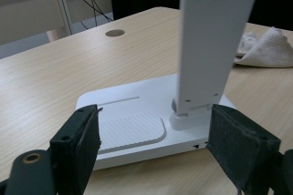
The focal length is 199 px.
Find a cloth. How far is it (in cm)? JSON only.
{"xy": [270, 51], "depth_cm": 30.8}
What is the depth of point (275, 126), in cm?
22.9
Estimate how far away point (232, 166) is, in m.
0.081
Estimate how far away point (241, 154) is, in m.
0.075
